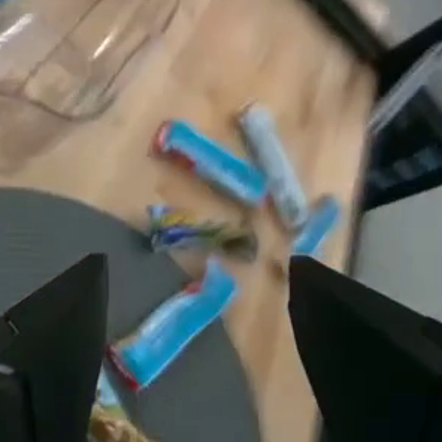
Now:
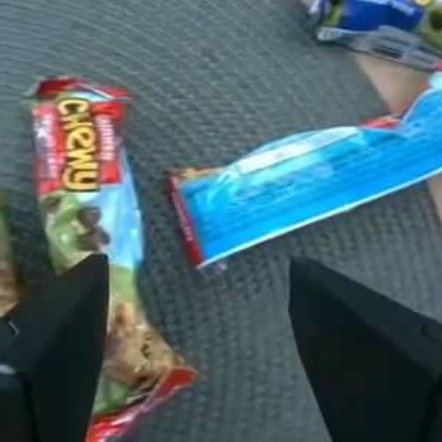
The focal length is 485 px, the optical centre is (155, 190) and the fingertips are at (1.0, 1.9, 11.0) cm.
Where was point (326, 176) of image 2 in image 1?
[179, 324]
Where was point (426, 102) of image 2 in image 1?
[209, 276]
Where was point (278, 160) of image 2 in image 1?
[158, 323]
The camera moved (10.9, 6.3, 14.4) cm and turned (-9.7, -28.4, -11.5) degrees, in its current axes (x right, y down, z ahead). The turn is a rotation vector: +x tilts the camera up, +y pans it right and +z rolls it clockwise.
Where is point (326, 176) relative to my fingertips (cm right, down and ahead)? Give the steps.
Match in image 1: (179, 324)
Lens distortion: small
With the camera's turn undone = (179, 324) rotated by (9.7, 28.4, 11.5) degrees = (417, 279)
Disparity in y = 279 - 176 = 103 px
Pixels from centre = 279 - 190 = 89 px
Depth = (focal length × move down - pixels from centre × move ahead) / disparity = (485 × 6.3 - 89 × 14.4) / 103 = (3055.5 - 1281.6) / 103 = 1773.9 / 103 = 17.2 cm
Right of the camera = (x - centre x) × depth / focal length = (326 - 155) × 17.2 / 485 = 6.1 cm
Down from the camera = (y - centre y) × depth / focal length = (176 - 190) × 17.2 / 485 = -0.5 cm
From the fingertips = (right, down, depth) - fingertips = (6.1, -0.5, 17.2) - (1.0, 1.9, 11.0) = (5.1, -2.4, 6.2) cm
Between the fingers? no
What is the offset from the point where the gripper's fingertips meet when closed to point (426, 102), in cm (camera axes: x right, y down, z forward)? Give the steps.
Match in image 1: (209, 276)
Lens distortion: small
With the camera's turn undone = (209, 276) rotated by (9.7, 28.4, 11.5) degrees = (471, 238)
Disparity in y = 238 - 102 = 136 px
Pixels from centre = 238 - 190 = 48 px
Depth = (focal length × move down - pixels from centre × move ahead) / disparity = (485 × 6.3 - 48 × 14.4) / 136 = (3055.5 - 691.2) / 136 = 2364.3 / 136 = 17.4 cm
Right of the camera = (x - centre x) × depth / focal length = (426 - 155) × 17.4 / 485 = 9.7 cm
Down from the camera = (y - centre y) × depth / focal length = (102 - 190) × 17.4 / 485 = -3.2 cm
From the fingertips = (right, down, depth) - fingertips = (9.7, -3.2, 17.4) - (1.0, 1.9, 11.0) = (8.7, -5.1, 6.4) cm
Between the fingers? no
